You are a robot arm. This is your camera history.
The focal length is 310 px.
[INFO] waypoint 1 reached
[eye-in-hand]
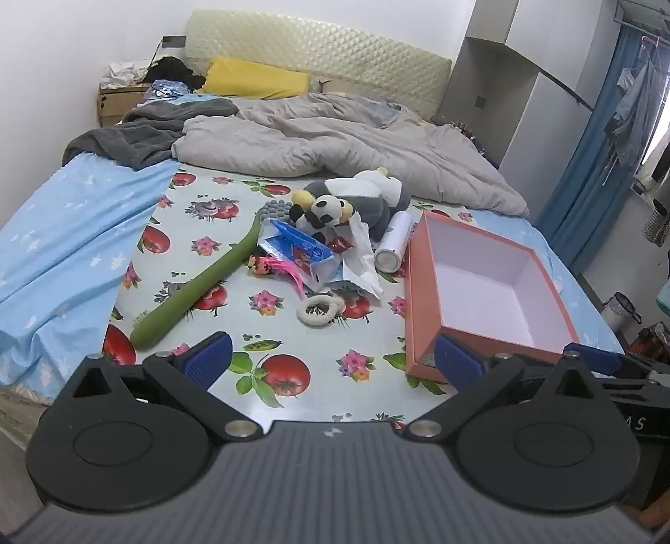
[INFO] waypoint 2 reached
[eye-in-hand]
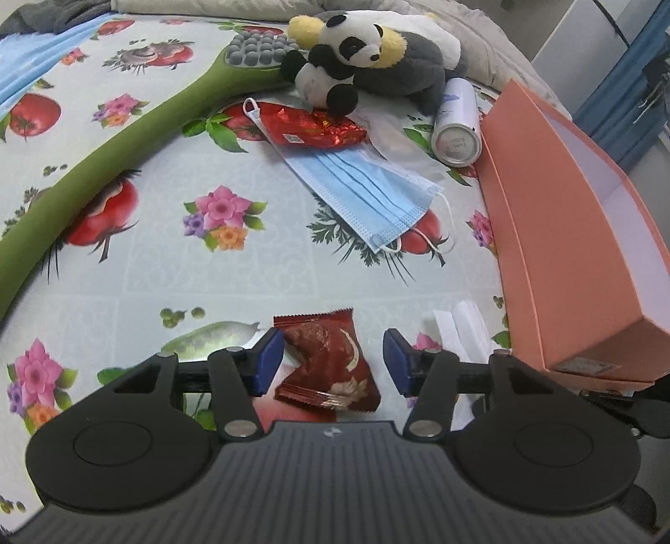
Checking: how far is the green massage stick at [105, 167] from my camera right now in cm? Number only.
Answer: 17.3
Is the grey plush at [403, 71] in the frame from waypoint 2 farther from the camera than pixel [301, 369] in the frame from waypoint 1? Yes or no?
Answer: No
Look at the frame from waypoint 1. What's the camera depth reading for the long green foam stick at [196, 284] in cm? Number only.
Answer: 46.8
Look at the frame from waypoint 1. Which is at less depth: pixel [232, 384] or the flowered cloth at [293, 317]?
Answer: pixel [232, 384]
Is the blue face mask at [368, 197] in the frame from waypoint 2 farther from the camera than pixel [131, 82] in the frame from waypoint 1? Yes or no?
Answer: No
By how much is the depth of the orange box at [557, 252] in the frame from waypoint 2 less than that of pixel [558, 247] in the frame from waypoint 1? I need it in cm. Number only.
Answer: 190.2
